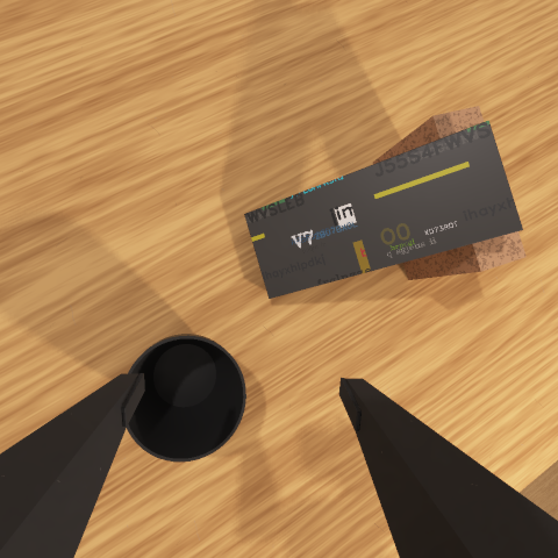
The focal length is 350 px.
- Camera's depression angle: 74°
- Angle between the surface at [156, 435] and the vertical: 4°
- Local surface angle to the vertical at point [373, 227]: 57°
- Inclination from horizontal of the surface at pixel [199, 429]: 82°
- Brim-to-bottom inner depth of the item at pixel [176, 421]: 2.9 in
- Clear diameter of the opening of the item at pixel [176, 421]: 2.9 in
